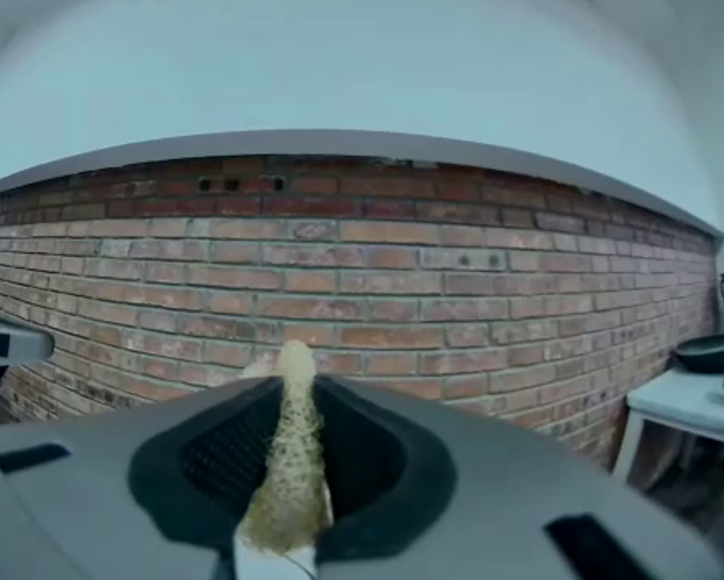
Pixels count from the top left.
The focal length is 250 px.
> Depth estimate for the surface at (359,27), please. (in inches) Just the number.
17.3
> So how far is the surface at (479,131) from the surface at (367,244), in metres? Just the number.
0.354
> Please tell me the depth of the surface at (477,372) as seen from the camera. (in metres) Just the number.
0.589
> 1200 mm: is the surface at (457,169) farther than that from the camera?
no
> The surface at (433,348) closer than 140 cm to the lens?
yes
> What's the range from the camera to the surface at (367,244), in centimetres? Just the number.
55.8
